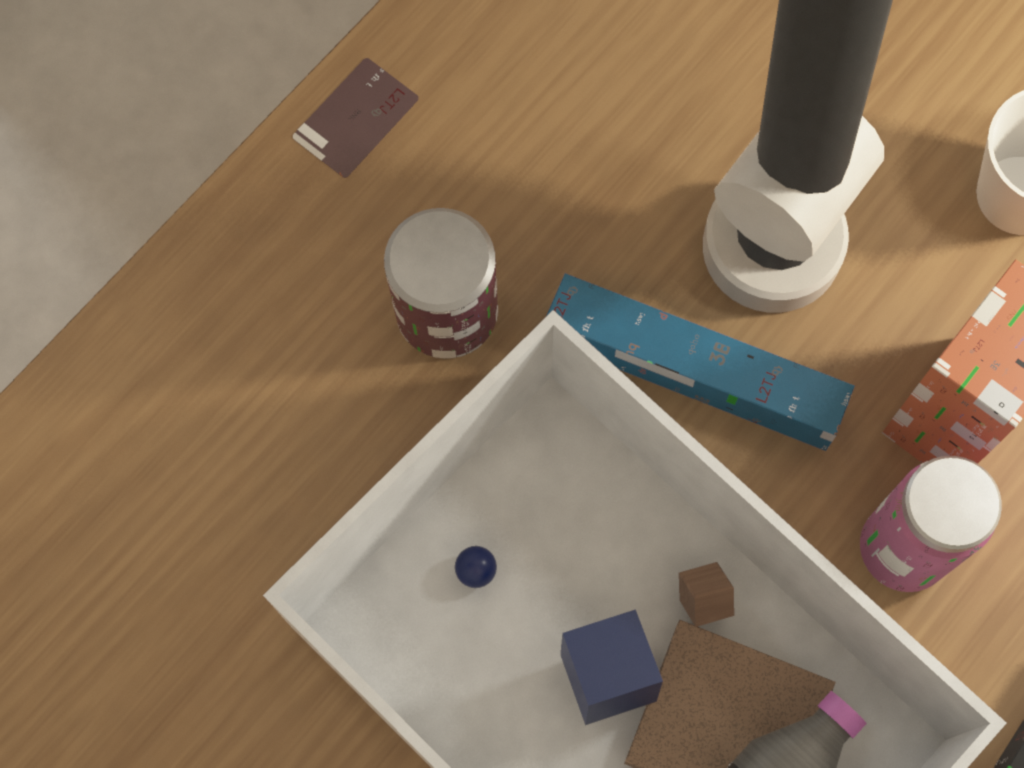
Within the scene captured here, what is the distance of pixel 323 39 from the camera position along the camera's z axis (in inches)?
81.26

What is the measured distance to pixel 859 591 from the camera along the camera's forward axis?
1.06 metres

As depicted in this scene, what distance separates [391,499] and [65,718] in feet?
0.90

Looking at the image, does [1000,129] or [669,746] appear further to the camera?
[1000,129]

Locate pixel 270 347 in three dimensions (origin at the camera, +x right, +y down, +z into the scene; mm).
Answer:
(-174, -26, 1238)

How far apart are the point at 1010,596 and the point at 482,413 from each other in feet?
1.27

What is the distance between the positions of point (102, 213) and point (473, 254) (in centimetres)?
98.1

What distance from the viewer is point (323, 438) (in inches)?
47.96

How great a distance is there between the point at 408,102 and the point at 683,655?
461 millimetres

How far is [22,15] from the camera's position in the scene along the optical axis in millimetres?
2077

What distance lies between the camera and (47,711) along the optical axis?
1.17 meters

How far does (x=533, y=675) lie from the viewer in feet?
3.83

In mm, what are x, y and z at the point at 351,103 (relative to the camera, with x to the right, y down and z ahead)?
(-121, -211, 1292)

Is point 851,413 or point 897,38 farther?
point 897,38

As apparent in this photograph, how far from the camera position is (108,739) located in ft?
3.80

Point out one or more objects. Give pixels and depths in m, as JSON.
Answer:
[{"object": "box", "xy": [971, 383], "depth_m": 1.058}, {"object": "jar", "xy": [930, 523], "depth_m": 1.047}]

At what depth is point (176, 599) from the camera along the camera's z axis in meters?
1.19

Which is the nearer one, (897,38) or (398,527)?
(398,527)
